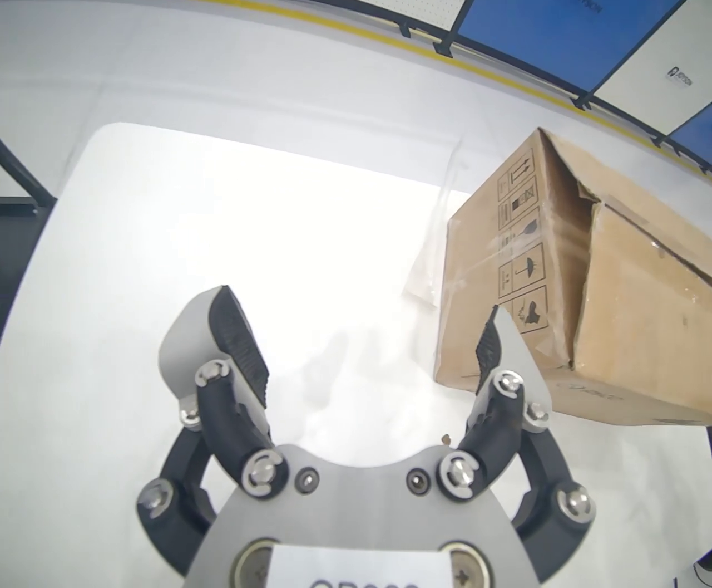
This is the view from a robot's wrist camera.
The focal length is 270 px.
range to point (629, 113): 215.4 cm
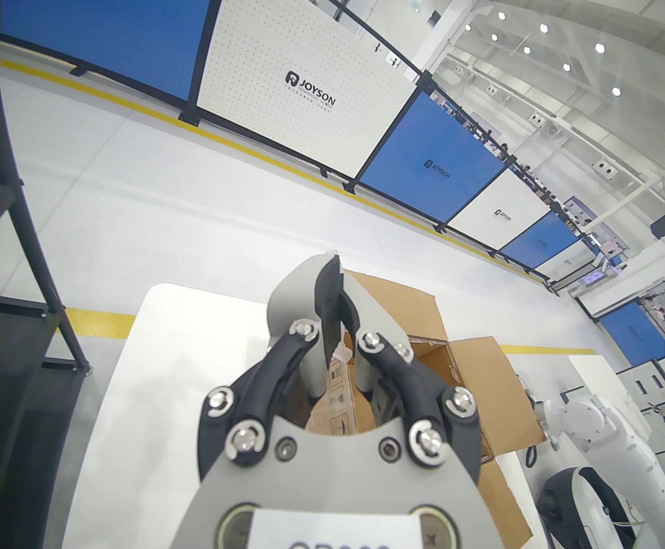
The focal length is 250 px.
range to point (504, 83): 457.5 cm
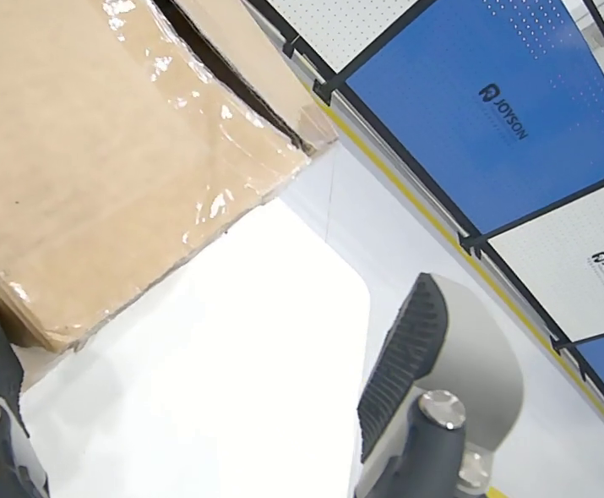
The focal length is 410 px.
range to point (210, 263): 36.8 cm
